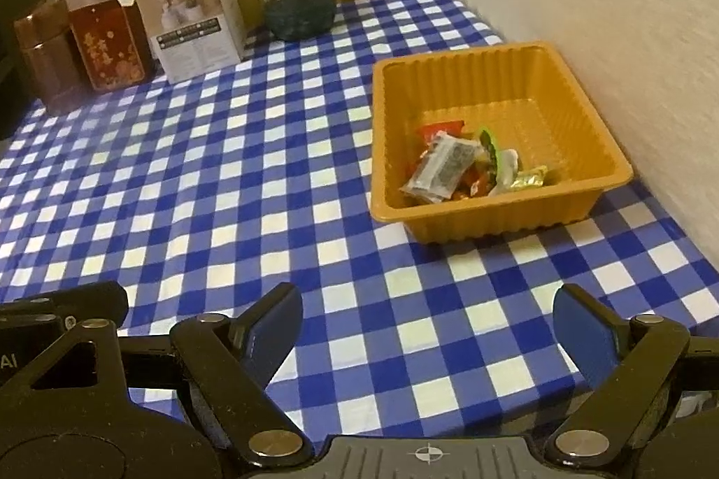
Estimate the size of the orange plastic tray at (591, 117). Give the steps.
Physical span ≈ 21.6 cm
Edge pixels: (372, 156), (607, 127)
Span in pixels = √((607 − 372)² + (156 − 127)²) = 237 px
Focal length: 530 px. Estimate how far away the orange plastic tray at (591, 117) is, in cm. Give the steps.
Distance = focal length × physical span / span in pixels = 530 × 21.6 / 237 = 48.3 cm
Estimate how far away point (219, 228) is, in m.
0.509
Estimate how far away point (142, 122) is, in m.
0.712
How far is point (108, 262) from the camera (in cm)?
48.3
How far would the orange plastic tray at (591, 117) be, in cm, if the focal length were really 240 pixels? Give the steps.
Distance = focal length × physical span / span in pixels = 240 × 21.6 / 237 = 21.9 cm
